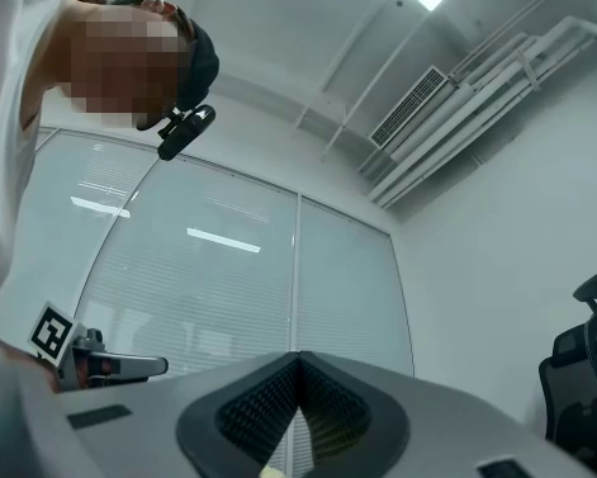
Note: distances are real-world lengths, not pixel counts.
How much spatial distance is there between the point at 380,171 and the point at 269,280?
82.65 inches

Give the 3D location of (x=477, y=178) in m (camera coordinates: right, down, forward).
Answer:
(1.731, -0.654, 1.442)

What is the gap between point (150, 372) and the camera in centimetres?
18.0

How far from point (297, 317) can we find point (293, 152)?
1.619 metres

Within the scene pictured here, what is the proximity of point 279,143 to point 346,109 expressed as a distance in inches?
33.60

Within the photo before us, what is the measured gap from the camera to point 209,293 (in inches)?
35.55

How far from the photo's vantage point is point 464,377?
87.5cm

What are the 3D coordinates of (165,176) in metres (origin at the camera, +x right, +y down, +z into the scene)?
(-0.896, -0.439, 1.151)

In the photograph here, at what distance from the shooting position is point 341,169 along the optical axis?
2.211 metres

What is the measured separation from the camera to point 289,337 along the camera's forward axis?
94.4 centimetres

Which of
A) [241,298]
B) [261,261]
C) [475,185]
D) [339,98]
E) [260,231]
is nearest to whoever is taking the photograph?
[241,298]

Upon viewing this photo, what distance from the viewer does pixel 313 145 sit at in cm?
223.1

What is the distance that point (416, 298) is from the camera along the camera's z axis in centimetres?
156.0

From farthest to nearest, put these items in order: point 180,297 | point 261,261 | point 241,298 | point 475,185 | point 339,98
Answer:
point 339,98 > point 475,185 > point 261,261 > point 241,298 > point 180,297

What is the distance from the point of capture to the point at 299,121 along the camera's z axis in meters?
2.101

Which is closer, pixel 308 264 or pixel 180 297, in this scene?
pixel 180 297

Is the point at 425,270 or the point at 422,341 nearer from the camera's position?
the point at 422,341

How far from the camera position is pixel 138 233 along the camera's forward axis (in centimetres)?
88.8

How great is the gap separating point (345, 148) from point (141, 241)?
2.473 meters

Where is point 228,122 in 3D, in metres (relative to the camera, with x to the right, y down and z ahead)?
(-0.700, -1.187, 1.770)

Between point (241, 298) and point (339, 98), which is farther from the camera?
point (339, 98)

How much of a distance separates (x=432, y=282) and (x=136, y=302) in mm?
2141

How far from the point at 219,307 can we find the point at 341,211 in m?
1.310
